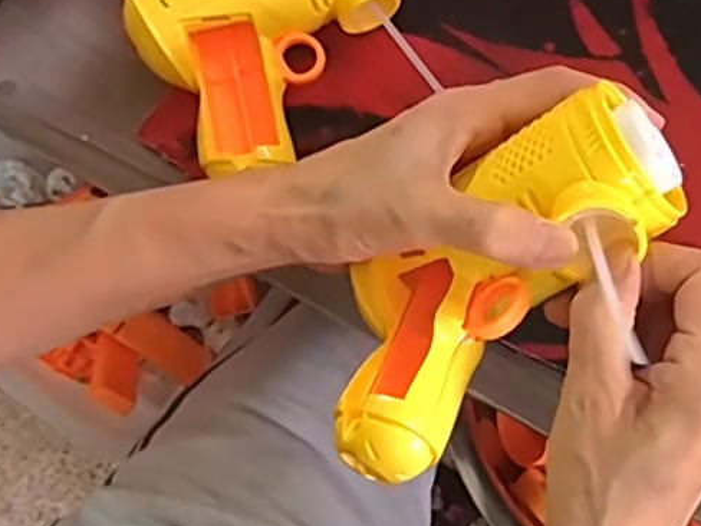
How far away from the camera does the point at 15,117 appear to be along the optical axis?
46.5 centimetres

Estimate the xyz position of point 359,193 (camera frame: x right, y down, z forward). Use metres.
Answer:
(0.004, -0.024, 0.284)

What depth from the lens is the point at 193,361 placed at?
0.669 metres

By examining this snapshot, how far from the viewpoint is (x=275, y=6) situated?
0.390m

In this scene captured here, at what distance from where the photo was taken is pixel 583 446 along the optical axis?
0.823 feet

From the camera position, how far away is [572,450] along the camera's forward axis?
253 mm

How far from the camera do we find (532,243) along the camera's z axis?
25.6 centimetres

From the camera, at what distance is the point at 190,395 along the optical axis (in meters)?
0.571

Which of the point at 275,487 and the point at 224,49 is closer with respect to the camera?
the point at 224,49

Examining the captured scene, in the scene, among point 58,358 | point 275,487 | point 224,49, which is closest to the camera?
point 224,49

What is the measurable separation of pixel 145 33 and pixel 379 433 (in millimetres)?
233

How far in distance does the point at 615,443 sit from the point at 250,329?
41.4 centimetres

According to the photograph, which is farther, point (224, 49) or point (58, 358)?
point (58, 358)

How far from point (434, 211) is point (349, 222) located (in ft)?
0.109

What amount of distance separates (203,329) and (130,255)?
364mm

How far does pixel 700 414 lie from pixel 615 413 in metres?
0.027

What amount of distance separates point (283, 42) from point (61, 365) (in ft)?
1.253

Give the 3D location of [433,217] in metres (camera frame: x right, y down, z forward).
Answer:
(0.028, -0.015, 0.268)

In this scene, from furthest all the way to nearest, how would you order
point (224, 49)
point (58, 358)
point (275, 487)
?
point (58, 358) → point (275, 487) → point (224, 49)

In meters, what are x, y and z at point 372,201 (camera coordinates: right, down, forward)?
(0.008, -0.021, 0.279)

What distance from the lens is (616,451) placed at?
0.245 metres

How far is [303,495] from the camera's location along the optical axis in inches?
18.49
